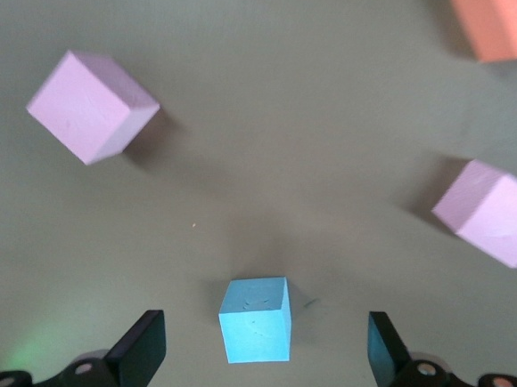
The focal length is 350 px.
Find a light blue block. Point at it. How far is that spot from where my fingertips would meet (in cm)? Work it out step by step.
Where the fingertips would meet: at (266, 330), depth ≈ 16.4 cm
Light blue block: at (256, 319), depth ≈ 32.3 cm
Ahead = object depth − fingertip depth = 32.3 − 16.4 = 15.9 cm
Right of the fingertips ≈ -1.9 cm
Down from the fingertips ≈ 5.0 cm
Distance = √(ahead² + right² + down²) = √(15.9² + (-1.9)² + 5.0²) = 16.8 cm
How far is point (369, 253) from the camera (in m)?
0.358
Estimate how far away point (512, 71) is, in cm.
29.8
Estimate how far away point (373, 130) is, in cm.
32.0
